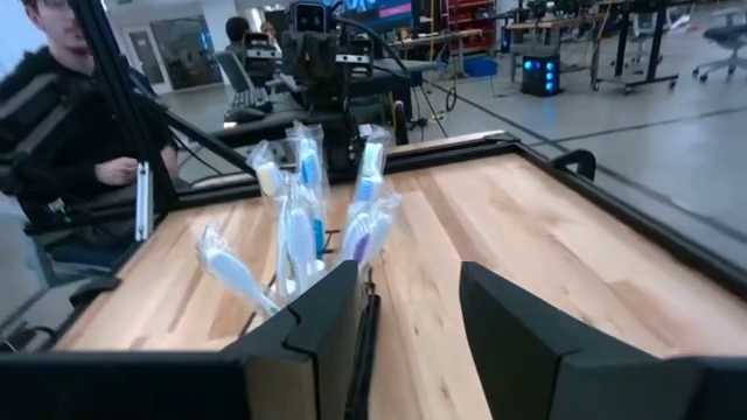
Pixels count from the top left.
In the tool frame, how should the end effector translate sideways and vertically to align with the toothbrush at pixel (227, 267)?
Left 9.4 centimetres, down 4.9 centimetres.
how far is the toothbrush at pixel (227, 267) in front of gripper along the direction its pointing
9.3 centimetres.
